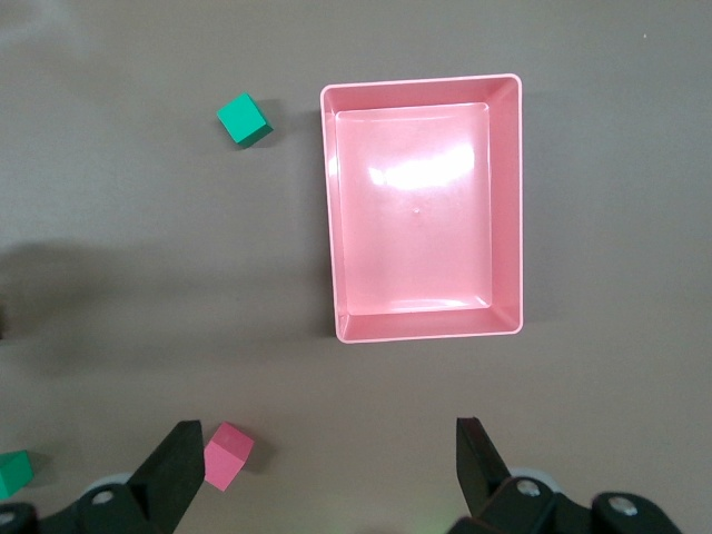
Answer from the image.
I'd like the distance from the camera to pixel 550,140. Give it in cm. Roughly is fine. 61 cm
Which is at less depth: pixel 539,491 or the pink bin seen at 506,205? pixel 539,491
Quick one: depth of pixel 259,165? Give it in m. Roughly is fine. 0.62 m
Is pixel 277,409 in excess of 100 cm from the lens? no
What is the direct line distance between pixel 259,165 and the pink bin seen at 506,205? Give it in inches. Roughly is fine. 14 in
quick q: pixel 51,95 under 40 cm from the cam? no
